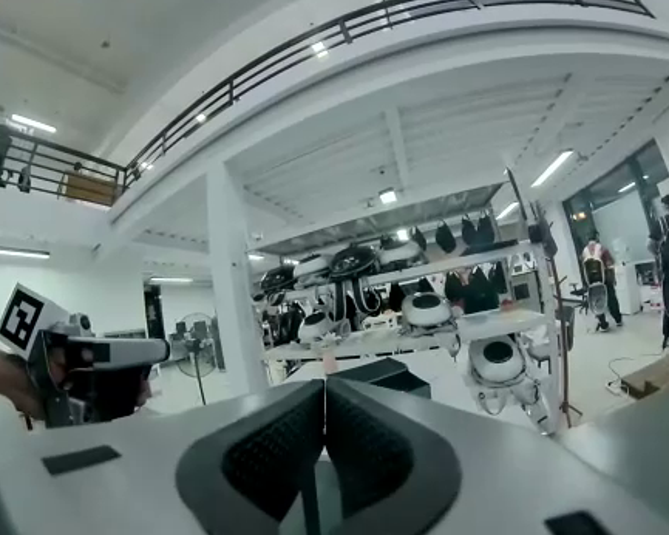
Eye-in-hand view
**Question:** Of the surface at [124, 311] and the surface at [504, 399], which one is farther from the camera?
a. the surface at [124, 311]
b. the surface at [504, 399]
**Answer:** a

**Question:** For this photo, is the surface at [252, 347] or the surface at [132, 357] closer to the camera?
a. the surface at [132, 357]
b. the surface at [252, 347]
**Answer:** a

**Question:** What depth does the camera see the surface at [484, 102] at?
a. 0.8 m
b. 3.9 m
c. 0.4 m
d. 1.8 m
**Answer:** d

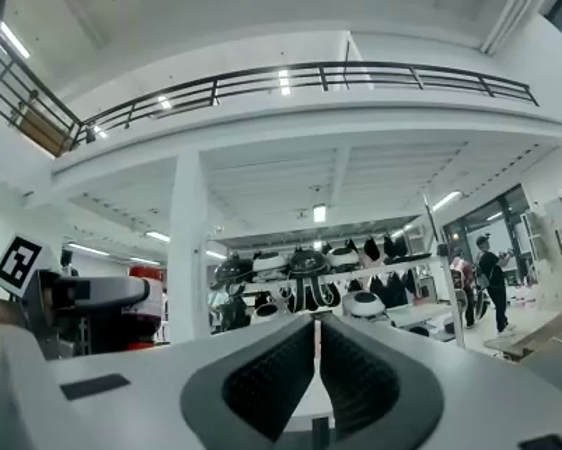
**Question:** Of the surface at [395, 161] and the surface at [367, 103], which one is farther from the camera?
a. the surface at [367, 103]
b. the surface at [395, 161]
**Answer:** b

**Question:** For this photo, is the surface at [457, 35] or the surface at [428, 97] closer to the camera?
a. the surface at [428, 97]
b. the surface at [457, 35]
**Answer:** a

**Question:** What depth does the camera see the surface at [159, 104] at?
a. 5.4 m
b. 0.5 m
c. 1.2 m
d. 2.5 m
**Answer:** d

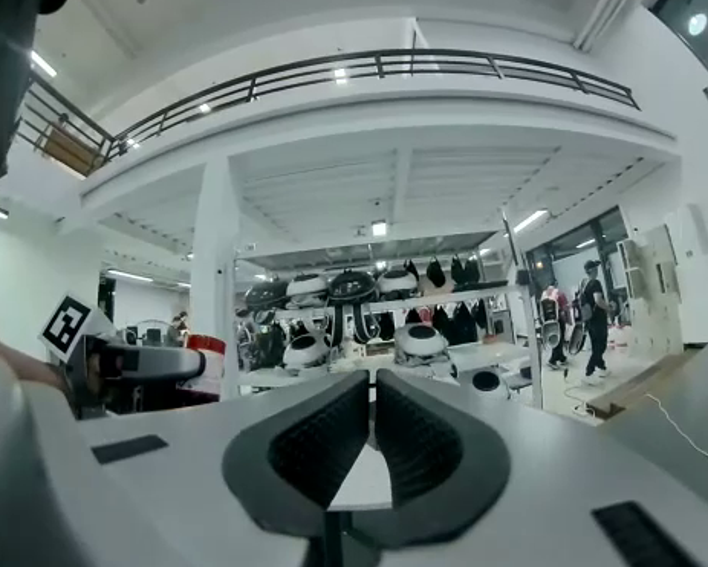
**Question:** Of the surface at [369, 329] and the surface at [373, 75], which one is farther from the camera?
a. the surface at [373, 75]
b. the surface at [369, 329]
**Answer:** a

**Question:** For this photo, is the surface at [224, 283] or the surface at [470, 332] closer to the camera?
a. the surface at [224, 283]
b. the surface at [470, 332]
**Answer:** a

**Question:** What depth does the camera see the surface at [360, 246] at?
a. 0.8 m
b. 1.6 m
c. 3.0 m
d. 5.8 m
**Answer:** b

